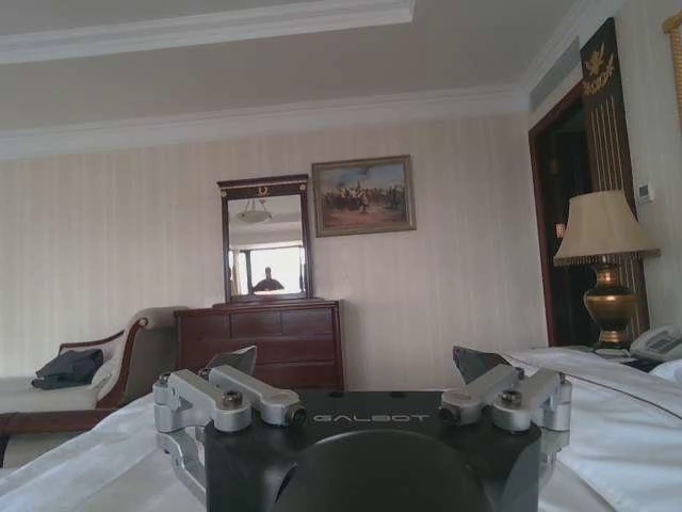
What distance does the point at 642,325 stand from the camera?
204.4 centimetres

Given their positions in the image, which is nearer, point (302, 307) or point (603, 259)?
point (603, 259)

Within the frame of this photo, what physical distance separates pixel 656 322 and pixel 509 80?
7.037 ft

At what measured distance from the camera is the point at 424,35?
2.60 m

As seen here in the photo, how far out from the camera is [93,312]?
11.362ft

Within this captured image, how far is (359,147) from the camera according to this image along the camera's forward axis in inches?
134.16

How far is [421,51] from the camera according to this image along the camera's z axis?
109.74 inches

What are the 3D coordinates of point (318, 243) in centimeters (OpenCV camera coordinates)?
(-14.7, -12.4, 337.5)

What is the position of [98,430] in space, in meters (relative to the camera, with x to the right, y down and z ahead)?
(-0.613, 0.442, 1.068)

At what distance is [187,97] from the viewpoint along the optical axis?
3172 millimetres

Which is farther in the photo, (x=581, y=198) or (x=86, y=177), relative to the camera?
(x=86, y=177)

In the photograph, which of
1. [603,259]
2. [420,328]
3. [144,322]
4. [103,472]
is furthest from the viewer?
[420,328]

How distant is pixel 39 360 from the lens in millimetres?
3461

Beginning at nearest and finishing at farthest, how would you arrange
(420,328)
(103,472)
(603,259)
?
(103,472)
(603,259)
(420,328)

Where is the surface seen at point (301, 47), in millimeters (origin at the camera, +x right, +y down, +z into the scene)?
(-224, -1342, 2635)

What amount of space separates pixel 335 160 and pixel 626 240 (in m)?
2.16

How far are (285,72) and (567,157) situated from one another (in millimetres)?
2143

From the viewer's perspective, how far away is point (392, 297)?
3.30m

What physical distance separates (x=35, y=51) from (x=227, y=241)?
1.71 m

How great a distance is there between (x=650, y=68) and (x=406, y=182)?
5.627 feet

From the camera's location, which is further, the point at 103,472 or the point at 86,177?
the point at 86,177

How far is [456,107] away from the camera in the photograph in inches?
132.74

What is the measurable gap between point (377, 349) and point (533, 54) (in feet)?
7.93
